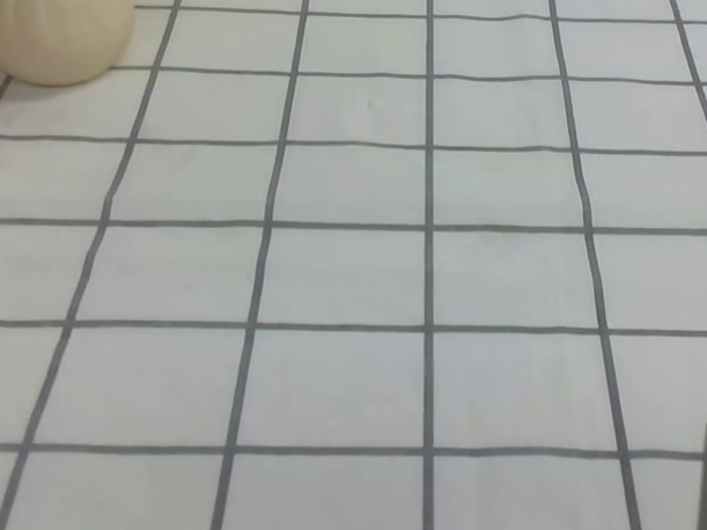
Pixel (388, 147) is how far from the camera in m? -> I'd estimate 0.341 m.
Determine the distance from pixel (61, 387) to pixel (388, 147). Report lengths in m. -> Around 0.127 m, point to point.
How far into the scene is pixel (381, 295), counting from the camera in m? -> Around 0.295 m.
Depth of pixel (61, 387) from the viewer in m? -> 0.276 m, roughly.
